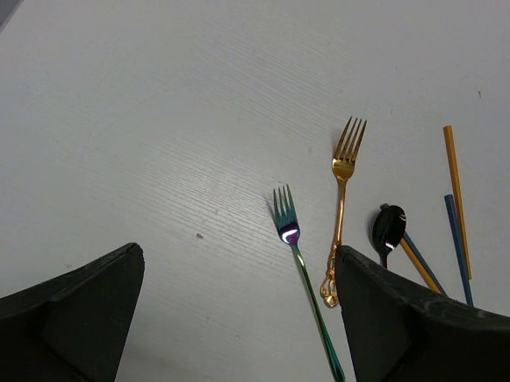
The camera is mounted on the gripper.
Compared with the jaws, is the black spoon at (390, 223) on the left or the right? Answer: right
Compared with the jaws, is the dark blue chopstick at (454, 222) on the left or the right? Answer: right
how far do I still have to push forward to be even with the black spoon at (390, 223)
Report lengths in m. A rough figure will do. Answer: ~0.14 m
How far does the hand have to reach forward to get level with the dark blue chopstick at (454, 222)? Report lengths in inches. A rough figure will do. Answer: ~7 in
